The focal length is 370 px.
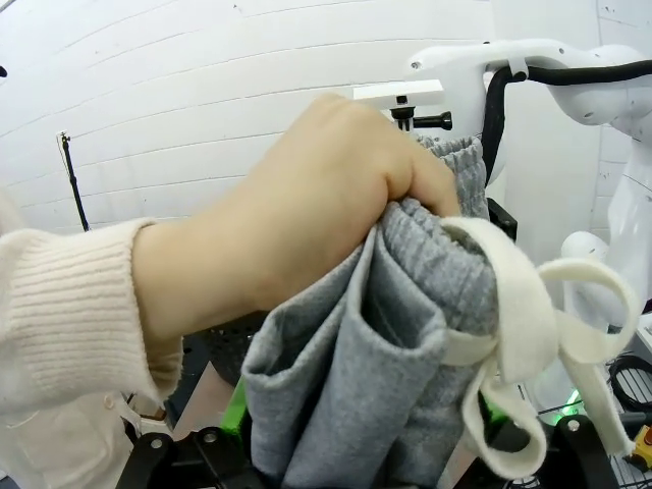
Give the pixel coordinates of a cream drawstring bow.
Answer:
(530,337)

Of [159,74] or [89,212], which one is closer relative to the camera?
[159,74]

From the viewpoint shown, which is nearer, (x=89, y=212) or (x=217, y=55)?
(x=217, y=55)

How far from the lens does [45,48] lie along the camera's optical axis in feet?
4.99

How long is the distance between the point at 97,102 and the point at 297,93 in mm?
1144

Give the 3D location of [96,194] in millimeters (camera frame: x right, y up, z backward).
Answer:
(-1354, 325, -1884)

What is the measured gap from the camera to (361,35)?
142.8 cm

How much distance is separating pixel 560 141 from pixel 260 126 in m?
1.41

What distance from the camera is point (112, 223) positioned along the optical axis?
1.95 metres

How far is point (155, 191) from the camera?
5.983 ft

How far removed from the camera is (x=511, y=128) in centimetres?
142.2

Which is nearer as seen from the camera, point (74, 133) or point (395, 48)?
point (395, 48)

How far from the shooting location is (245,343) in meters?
0.63

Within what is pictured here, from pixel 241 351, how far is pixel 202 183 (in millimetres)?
1335

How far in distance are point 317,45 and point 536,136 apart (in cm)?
106.3

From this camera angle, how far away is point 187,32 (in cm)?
148.1

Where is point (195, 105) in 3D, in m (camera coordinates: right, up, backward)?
(-0.628, 0.697, -1.625)

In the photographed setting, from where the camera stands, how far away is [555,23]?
1206 mm
